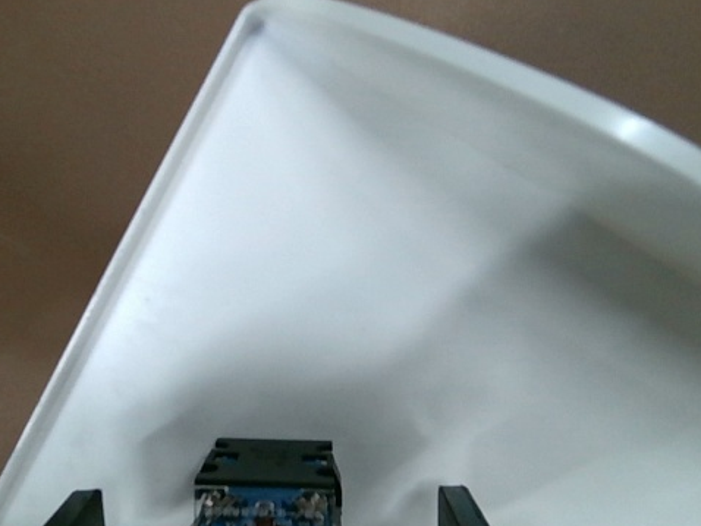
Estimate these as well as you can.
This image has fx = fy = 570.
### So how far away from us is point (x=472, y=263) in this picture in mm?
174

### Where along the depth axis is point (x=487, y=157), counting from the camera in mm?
160

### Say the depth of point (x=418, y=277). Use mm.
172

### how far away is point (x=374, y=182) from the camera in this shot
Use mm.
165

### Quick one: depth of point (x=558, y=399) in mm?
182

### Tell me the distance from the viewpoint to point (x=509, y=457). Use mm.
182

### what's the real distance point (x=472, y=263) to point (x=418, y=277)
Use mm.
17

